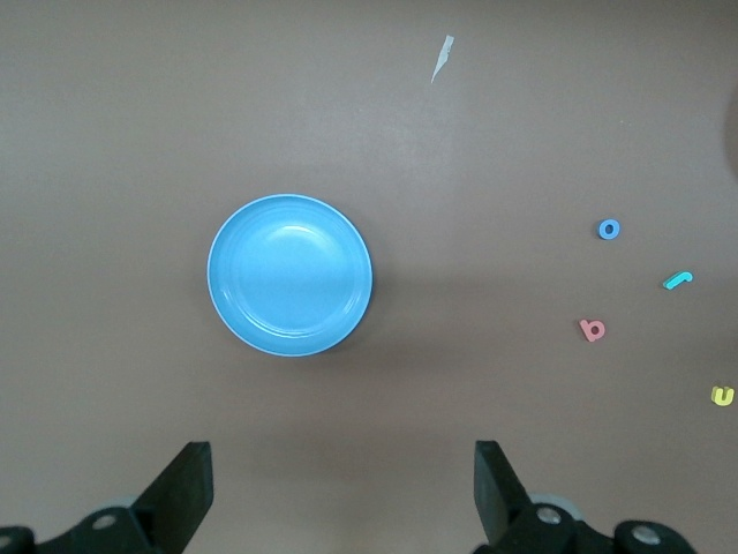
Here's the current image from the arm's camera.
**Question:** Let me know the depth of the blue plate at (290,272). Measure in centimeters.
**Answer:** It's about 55.0 centimetres away.

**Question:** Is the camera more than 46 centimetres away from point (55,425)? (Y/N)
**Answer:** Y

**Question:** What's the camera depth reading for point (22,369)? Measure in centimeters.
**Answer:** Roughly 58.3 centimetres.

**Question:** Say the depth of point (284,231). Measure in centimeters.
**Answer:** The camera is 54.0 centimetres from point (284,231).

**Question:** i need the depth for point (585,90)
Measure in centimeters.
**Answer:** 51.5 centimetres, roughly.

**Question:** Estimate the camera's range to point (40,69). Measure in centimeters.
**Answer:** Point (40,69) sits about 51.3 centimetres away.

